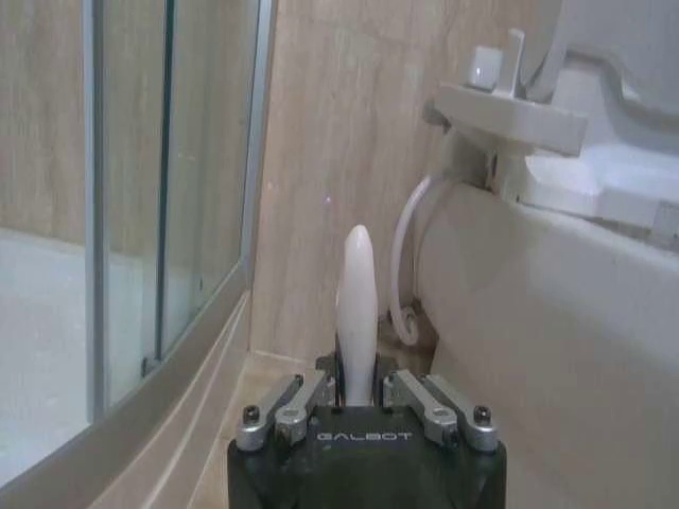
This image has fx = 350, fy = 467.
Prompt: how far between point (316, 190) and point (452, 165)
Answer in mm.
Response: Approx. 283 millimetres

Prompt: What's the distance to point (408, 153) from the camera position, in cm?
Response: Approx. 72.4 centimetres

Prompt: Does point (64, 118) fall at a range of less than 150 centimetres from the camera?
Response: Yes

